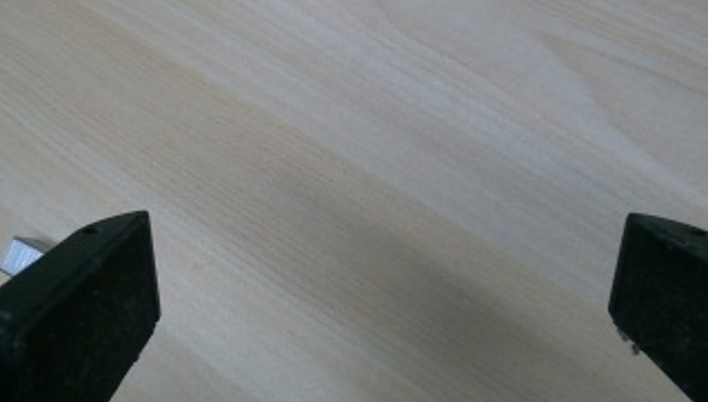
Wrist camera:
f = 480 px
Given 30 cm, is the surface at x=74, y=21 nearer the camera than that?
A) Yes
B) No
=> A
please estimate depth for the surface at x=322, y=61
A) 17 cm
B) 8 cm
=> A
what is distance of the surface at x=442, y=3 to the camera
A) 17 cm
B) 9 cm
=> A
How far away does the surface at x=125, y=67 sit from the point where this was shot?
A) 9 cm
B) 18 cm
=> B
Determine whether the surface at x=516, y=274 is positioned farther from the camera than the surface at x=89, y=101.
A) No
B) Yes
=> A
Give me the depth of the surface at x=460, y=192.
A) 15 cm
B) 28 cm
=> A
